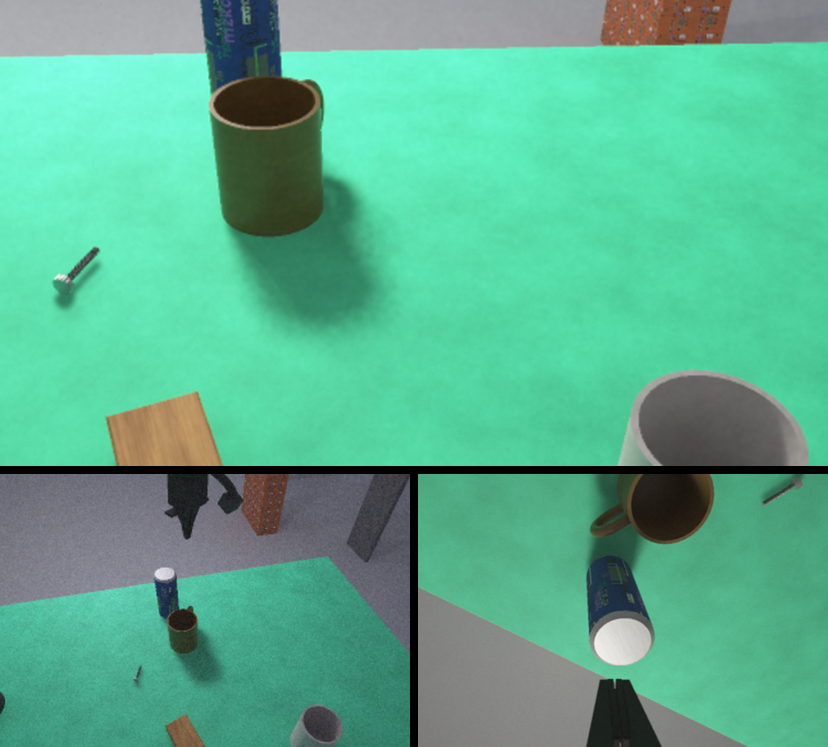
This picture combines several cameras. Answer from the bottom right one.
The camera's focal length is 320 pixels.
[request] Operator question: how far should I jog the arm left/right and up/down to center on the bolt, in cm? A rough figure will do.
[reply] right by 20 centimetres, then up by 5 centimetres
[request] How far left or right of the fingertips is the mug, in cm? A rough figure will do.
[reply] right by 6 centimetres
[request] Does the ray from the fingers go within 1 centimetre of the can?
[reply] no
